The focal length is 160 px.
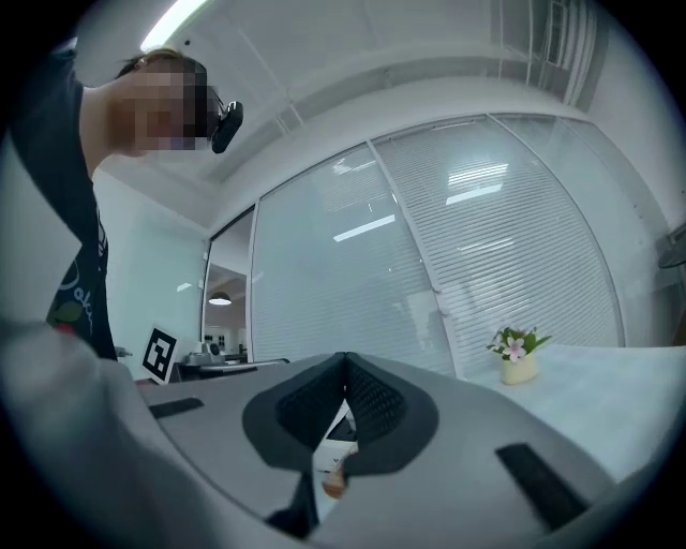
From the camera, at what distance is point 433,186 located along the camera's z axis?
0.789 m

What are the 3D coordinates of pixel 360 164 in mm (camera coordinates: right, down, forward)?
(117, -796, 1034)

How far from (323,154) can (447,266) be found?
1.311 m

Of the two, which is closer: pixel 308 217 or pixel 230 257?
pixel 308 217

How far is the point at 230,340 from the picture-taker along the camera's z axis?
131.68 inches

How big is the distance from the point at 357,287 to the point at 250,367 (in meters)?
0.630

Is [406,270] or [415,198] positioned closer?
[406,270]

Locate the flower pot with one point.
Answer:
[519, 355]

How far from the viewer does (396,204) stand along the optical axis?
83.8 cm

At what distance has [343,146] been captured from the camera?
1.149 m

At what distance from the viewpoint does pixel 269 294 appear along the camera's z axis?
3.281 feet

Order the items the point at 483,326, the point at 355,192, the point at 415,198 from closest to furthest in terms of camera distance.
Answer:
1. the point at 483,326
2. the point at 415,198
3. the point at 355,192

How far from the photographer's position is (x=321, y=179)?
1.134m

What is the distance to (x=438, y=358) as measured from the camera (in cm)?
56.7

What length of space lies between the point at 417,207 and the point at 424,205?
0.141 ft

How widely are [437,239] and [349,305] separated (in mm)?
532

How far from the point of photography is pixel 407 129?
98.7cm

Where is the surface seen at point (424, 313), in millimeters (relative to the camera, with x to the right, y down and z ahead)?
(344, 167, 640)
